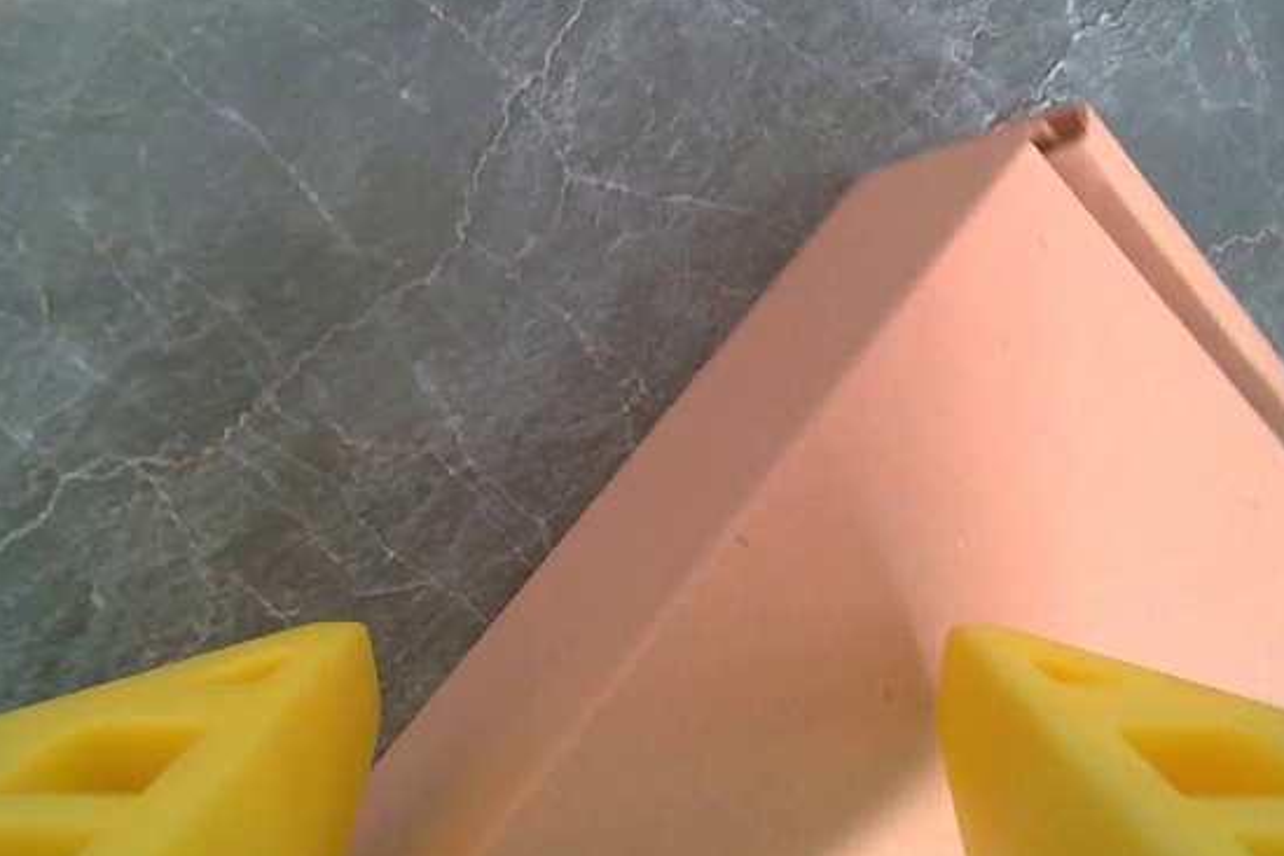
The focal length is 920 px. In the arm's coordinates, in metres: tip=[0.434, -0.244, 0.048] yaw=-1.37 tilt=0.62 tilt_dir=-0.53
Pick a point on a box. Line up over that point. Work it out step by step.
Box: pixel (960, 464)
Spot straight below the gripper: (655, 665)
Gap right in the image ≈ 0.032 m
Gap up in the image ≈ 0.019 m
Image right, in the arm's axes = (cos(yaw), sin(yaw)) = (cos(-1.37), sin(-1.37)) = (0.199, -0.980)
Image up, in the arm's axes = (-sin(yaw), cos(yaw)) = (0.980, 0.199)
Move = gap right × image right + gap up × image up = 0.032 × (0.199, -0.980) + 0.019 × (0.980, 0.199) = (0.025, -0.028) m
Target = tip + move = (0.434, -0.244) + (0.025, -0.028) = (0.459, -0.272) m
Length of the move = √(0.025² + (-0.028)²) = 0.038 m
Already lined up (within 0.02 m)? 0.038 ≥ 0.02, so no
